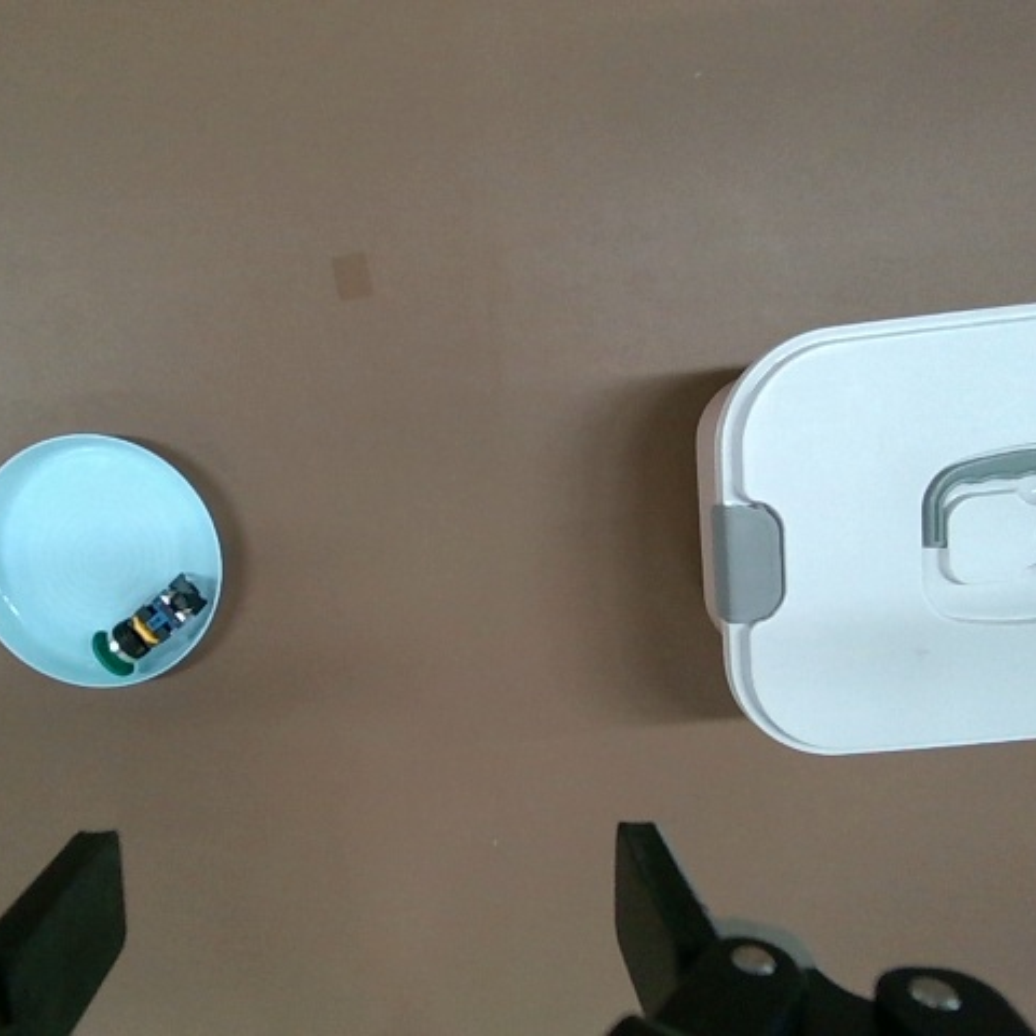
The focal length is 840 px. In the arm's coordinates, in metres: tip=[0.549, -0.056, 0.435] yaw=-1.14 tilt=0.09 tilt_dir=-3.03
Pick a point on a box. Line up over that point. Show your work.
Box: pixel (939, 542)
Spot straight below the gripper: (431, 505)
Gap right in the image: about 0.273 m
Gap up in the image: about 0.000 m
Image right, in the arm's axes = (cos(yaw), sin(yaw)) = (cos(-1.14), sin(-1.14)) = (0.418, -0.909)
Image up, in the arm's axes = (-sin(yaw), cos(yaw)) = (0.909, 0.418)
Move = gap right * image right + gap up * image up = 0.273 * (0.418, -0.909) + 0.000 * (0.909, 0.418) = (0.114, -0.248) m
Target = tip + move = (0.549, -0.056) + (0.114, -0.248) = (0.663, -0.304) m
Distance to move = sqrt(0.114^2 + (-0.248)^2) = 0.273 m
Lined up to begin with (within 0.02 m)? 0.273 >= 0.02, so no
